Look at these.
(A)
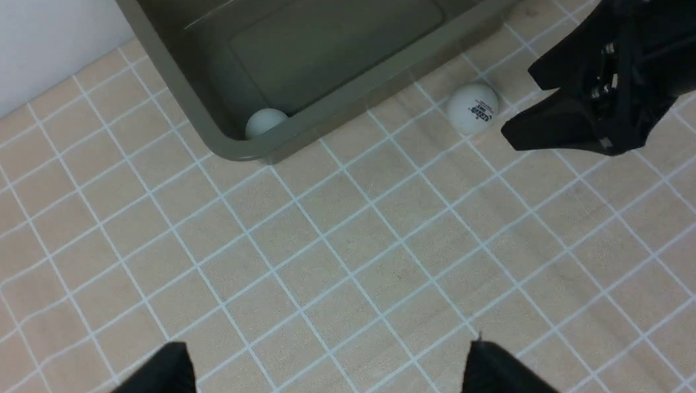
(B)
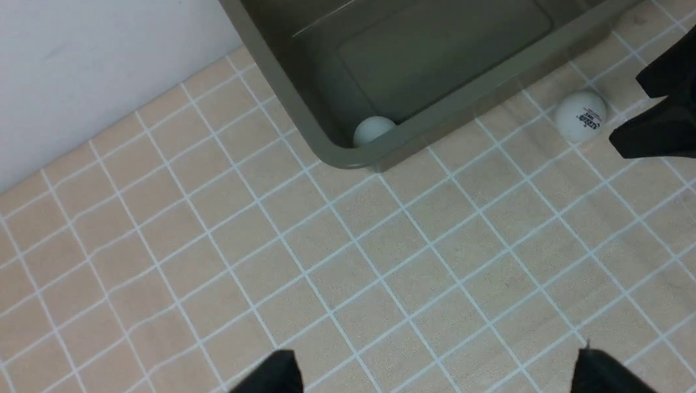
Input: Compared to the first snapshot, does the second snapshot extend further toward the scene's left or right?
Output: Left
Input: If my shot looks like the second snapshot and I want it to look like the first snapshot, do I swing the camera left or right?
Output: Right
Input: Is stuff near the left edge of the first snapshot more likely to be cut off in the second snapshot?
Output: No
